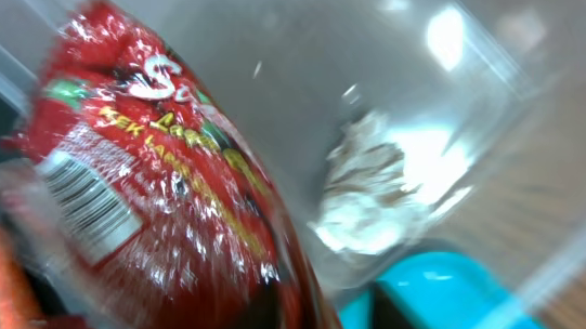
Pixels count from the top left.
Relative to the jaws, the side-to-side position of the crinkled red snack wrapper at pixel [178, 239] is 0.03 m left.
